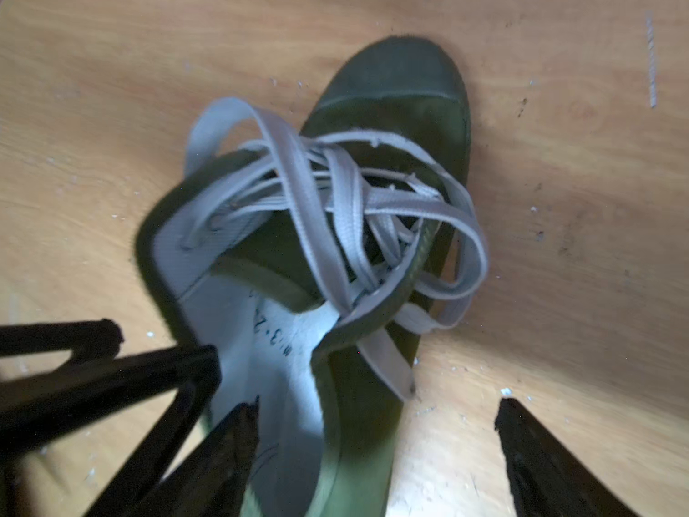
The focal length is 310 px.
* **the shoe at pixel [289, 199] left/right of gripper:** Left.
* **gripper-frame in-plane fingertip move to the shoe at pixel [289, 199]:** Left by 2.4 cm, up by 5.8 cm.
